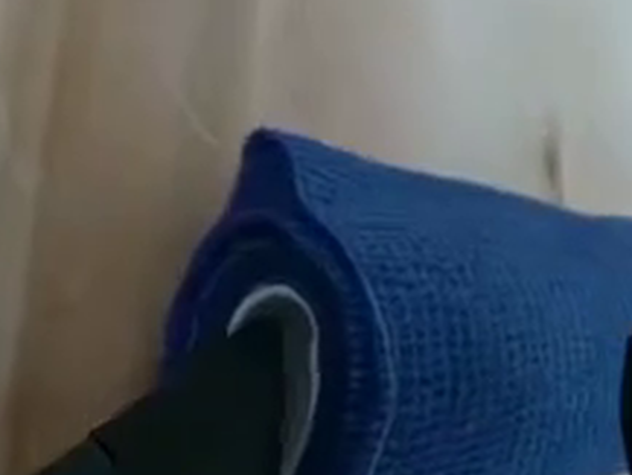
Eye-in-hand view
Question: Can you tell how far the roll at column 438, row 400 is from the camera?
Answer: 0.102 m

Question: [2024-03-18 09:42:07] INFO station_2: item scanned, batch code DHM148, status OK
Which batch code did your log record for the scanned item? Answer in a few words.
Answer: Batch code DHM148

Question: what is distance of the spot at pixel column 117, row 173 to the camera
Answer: 0.122 m

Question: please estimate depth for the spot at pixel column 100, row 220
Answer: 0.119 m

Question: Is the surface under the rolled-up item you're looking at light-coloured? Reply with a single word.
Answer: Yes

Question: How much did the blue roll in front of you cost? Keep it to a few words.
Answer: I can't tell from a photo.

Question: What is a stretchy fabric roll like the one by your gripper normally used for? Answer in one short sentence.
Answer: It looks like a bandage roll, which is normally used to wrap and support an injured part of the body.

